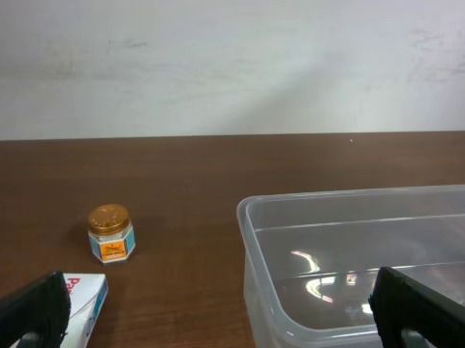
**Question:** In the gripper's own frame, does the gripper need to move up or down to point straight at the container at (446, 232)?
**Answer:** Down.

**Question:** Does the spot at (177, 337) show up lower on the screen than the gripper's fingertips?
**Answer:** Yes.

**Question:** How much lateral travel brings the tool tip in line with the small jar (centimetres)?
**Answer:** 10.9 centimetres left.

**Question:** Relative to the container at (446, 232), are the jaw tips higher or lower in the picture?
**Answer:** Lower.

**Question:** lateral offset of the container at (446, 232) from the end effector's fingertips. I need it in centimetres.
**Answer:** 23.5 centimetres right.

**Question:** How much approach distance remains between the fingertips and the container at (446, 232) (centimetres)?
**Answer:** 20.0 centimetres.

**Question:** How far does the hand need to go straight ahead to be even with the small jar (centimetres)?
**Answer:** 17.8 centimetres.

